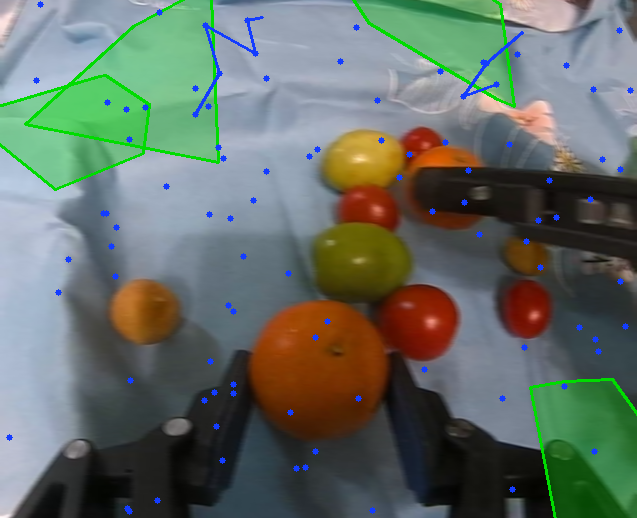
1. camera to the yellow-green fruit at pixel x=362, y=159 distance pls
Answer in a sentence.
The yellow-green fruit at pixel x=362, y=159 lies at roughly 166 mm from the camera.
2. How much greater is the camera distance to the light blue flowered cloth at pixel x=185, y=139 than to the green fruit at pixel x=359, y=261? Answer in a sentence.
The camera's distance to the light blue flowered cloth at pixel x=185, y=139 is greater than its distance to the green fruit at pixel x=359, y=261 by 43 mm.
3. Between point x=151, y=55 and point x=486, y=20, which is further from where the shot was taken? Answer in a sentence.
Of point x=486, y=20 and point x=151, y=55, the camera is farther from point x=486, y=20.
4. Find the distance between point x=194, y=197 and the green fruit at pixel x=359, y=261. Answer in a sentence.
From point x=194, y=197 to the green fruit at pixel x=359, y=261 it is 91 mm.
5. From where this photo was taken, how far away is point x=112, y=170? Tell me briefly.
The distance from the camera to point x=112, y=170 is 159 mm.
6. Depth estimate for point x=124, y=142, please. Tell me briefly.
Point x=124, y=142 is at a depth of 160 mm.
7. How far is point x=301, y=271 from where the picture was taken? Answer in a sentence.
Relative to the camera, point x=301, y=271 sits at a depth of 156 mm.
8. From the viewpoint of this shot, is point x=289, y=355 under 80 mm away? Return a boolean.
false
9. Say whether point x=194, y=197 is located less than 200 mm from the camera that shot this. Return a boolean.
true
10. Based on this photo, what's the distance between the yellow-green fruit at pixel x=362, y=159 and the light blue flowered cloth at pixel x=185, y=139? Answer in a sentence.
The yellow-green fruit at pixel x=362, y=159 and the light blue flowered cloth at pixel x=185, y=139 are 95 mm apart.
